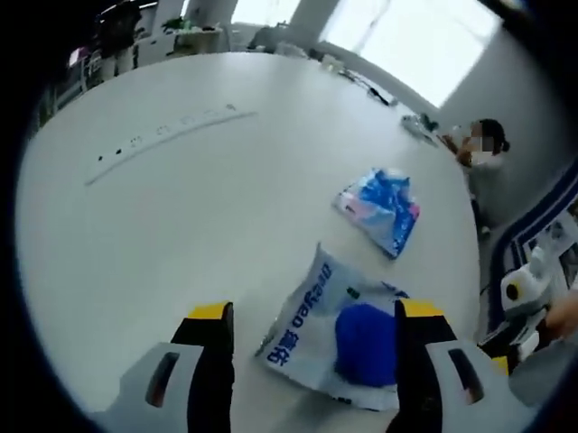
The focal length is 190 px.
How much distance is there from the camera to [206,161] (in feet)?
0.629

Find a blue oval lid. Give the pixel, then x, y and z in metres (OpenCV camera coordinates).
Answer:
(339,329), at (0.026, 0.088, 0.140)

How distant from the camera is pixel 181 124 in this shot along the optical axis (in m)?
0.209

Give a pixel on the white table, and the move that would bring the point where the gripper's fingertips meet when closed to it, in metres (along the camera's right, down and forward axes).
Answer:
(181, 216), offset (-0.114, -0.056, 0.025)

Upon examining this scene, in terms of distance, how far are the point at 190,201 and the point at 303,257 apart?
124mm

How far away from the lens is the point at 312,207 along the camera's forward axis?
0.213m

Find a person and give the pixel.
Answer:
[483, 149]

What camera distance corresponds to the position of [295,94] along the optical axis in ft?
1.301

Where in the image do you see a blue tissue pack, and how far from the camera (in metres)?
(380, 209), 0.205 metres

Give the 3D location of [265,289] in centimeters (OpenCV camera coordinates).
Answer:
(-3.4, 5.4, 14.8)

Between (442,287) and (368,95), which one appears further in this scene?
(368,95)

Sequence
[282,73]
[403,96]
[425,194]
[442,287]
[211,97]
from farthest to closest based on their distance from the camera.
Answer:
[403,96]
[282,73]
[425,194]
[211,97]
[442,287]

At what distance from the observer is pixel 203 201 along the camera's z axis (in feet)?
0.546

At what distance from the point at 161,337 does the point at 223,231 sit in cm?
10.9

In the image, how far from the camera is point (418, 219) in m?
0.295

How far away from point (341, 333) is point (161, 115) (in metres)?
0.379

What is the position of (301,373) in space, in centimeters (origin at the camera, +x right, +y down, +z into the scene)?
(-0.5, 11.3, 11.2)

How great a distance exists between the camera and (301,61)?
0.749 m

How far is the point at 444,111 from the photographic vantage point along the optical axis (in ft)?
4.603

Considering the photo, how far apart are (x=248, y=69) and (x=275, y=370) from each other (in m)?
0.674

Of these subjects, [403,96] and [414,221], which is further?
[403,96]
